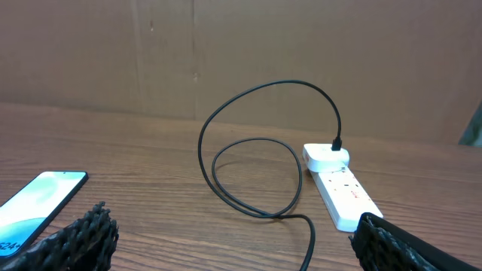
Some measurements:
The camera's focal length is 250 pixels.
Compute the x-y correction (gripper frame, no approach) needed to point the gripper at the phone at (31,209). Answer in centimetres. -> Left: 27.8 cm, down: 15.4 cm
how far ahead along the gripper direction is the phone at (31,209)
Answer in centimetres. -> Roughly 17.8 cm
